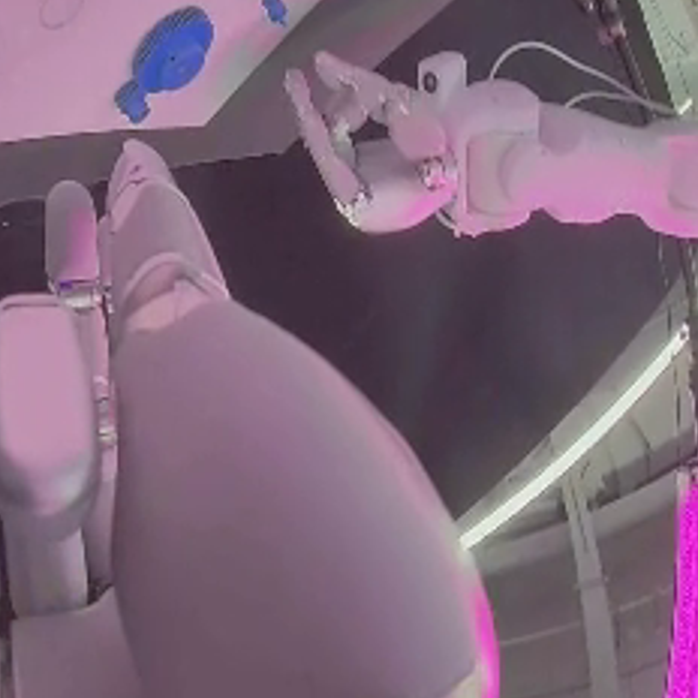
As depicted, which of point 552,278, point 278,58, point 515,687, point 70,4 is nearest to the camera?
point 70,4

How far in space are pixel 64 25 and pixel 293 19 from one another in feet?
0.773

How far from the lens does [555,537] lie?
2.865m

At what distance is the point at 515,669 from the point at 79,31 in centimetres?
337.0

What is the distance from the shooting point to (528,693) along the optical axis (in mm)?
2388

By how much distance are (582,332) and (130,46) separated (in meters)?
1.219

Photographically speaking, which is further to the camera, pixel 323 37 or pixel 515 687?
pixel 515 687

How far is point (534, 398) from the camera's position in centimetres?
118.0

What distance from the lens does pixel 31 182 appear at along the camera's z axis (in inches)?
9.04

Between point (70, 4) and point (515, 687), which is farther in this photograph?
point (515, 687)

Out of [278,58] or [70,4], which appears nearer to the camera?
[70,4]

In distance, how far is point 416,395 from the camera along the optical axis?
1199 millimetres

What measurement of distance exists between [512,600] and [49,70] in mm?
3441

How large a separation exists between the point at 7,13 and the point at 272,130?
54.5cm

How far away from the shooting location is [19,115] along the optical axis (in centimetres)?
16.7

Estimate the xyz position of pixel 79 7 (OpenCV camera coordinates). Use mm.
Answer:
(-125, -141, 142)

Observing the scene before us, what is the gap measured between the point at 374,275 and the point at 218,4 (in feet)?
2.808

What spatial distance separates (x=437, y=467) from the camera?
127.4 centimetres

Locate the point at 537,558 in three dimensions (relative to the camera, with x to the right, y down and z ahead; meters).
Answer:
(1.485, 1.234, 2.887)

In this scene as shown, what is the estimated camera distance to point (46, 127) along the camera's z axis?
7.73 inches

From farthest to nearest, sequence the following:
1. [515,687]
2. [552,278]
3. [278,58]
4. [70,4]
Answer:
[515,687] > [552,278] > [278,58] > [70,4]

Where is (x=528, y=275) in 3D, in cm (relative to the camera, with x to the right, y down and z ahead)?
(48.4, -14.8, 105.8)

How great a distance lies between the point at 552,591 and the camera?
8.769ft
